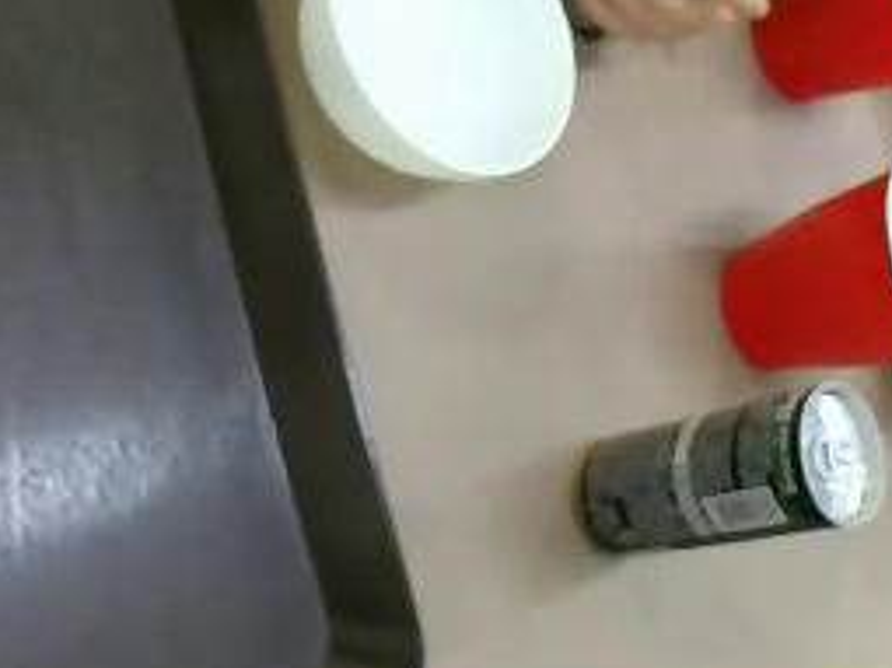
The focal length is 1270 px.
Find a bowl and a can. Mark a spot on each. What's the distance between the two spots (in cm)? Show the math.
Bowl: pixel (439, 40), depth ≈ 43.2 cm
Can: pixel (795, 459), depth ≈ 42.3 cm
Difference in the image plane ≈ 18.9 cm
Depth difference = 43.2 − 42.3 = 0.9 cm
Straight-line distance = √(difference in the image plane² + depth difference²) = √(18.9² + 0.9²) = 18.9 cm
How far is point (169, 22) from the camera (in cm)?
40.8
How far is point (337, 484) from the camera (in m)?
0.404
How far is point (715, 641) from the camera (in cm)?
54.9
